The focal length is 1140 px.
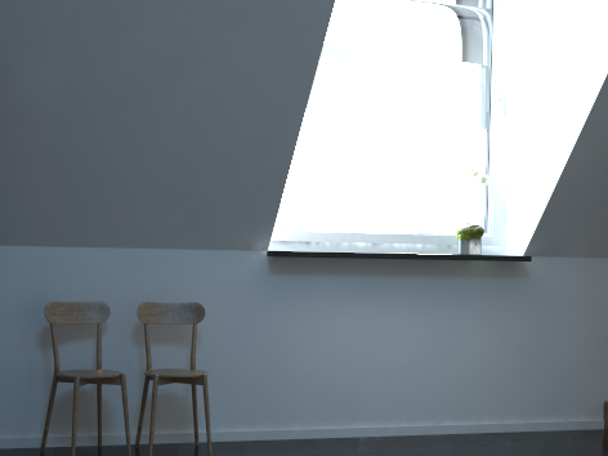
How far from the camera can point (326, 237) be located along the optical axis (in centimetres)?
602

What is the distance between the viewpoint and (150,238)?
5489 mm

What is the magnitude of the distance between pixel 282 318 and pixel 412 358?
0.75 m

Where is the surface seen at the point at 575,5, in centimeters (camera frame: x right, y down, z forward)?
(135, -110, 577)

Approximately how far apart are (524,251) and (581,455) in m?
1.20

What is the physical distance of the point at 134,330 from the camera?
5.50 meters

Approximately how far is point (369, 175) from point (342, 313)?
54.9ft

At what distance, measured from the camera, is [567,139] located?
5.80 m

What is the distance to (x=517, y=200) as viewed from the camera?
20.5ft

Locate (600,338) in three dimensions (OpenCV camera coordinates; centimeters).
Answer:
(164, 61, 633)

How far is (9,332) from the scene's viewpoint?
5310mm

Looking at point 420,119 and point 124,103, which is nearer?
point 124,103

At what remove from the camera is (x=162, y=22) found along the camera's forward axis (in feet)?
15.6

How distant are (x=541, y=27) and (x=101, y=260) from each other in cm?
260

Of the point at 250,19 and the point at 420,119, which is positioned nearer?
the point at 250,19

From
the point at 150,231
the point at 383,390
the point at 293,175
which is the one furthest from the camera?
the point at 293,175

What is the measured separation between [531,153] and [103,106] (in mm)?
2395

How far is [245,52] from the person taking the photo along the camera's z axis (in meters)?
4.93

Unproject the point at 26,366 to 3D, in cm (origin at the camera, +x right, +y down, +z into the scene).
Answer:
(-131, 65, 533)

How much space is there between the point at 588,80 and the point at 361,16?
6490 millimetres

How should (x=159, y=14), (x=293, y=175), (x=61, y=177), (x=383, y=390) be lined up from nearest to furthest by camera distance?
(x=159, y=14) < (x=61, y=177) < (x=383, y=390) < (x=293, y=175)

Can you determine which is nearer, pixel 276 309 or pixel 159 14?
pixel 159 14

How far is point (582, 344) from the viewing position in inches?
248
